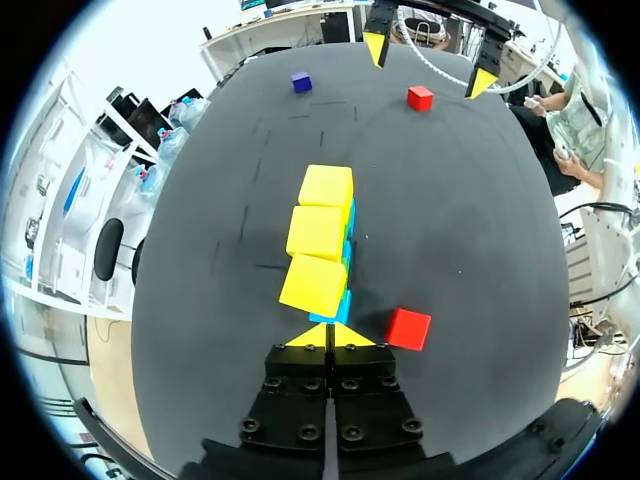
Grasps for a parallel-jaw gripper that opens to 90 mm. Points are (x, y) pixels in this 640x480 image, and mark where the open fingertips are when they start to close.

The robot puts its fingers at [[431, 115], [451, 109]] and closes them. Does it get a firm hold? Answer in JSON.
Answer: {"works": false, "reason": "misses"}

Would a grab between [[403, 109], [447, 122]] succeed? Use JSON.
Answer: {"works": false, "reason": "slips"}

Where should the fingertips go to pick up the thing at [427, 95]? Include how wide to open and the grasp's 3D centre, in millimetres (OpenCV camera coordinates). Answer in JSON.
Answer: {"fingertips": [[405, 92], [433, 114]], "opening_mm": 69, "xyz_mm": [143, -226, 258]}

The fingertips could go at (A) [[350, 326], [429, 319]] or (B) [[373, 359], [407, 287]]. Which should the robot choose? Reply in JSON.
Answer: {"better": "B", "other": "blocked"}

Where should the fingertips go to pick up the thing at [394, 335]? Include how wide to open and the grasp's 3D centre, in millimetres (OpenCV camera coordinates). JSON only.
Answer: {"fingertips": [[377, 321], [430, 334]], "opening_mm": 53, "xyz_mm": [68, 76, 171]}

